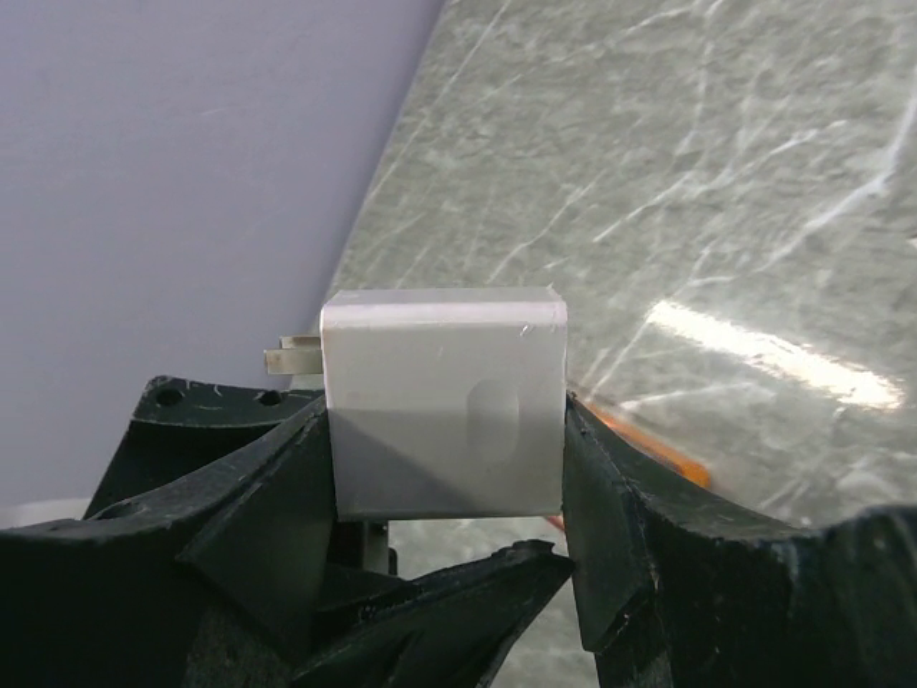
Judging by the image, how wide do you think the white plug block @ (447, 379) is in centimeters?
Best guess: 5.4 centimeters.
